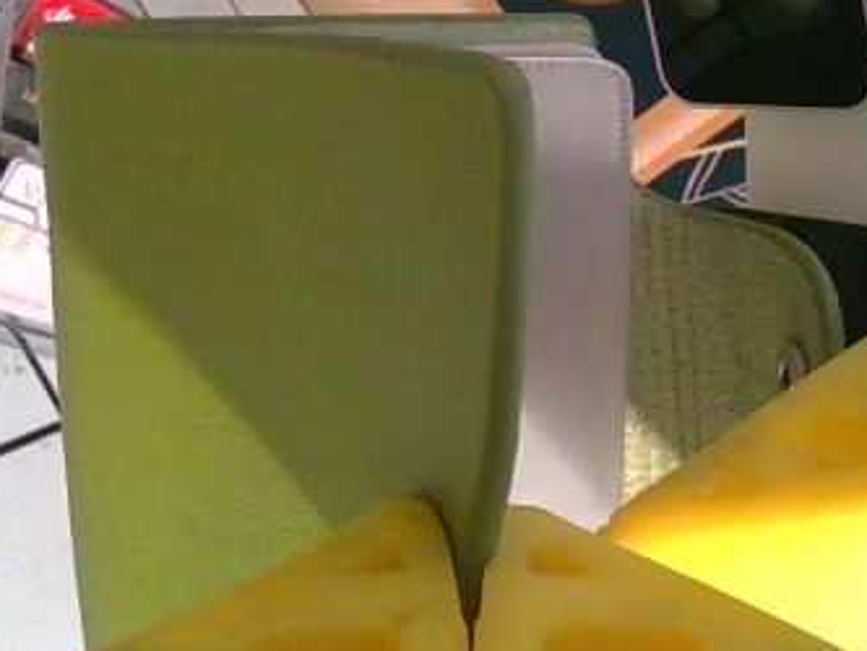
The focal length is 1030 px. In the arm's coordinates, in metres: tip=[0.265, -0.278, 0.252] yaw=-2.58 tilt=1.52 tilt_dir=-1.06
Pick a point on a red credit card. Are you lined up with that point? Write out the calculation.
Red credit card: at (58, 1)
Going straight down, the gripper lands: below the image
Gap right in the image ≈ -0.059 m
Gap up in the image ≈ 0.314 m
Image right, in the arm's axes = (cos(yaw), sin(yaw)) = (cos(-2.58), sin(-2.58)) = (-0.846, -0.533)
Image up, in the arm's axes = (-sin(yaw), cos(yaw)) = (0.533, -0.846)
Move = gap right × image right + gap up × image up = -0.059 × (-0.846, -0.533) + 0.314 × (0.533, -0.846) = (0.217, -0.234) m
Goal = tip + move = (0.265, -0.278) + (0.217, -0.234) = (0.482, -0.512) m
Length of the move = √(0.217² + (-0.234)²) = 0.319 m
Lined up (within 0.02 m)? 0.319 ≥ 0.02, so no
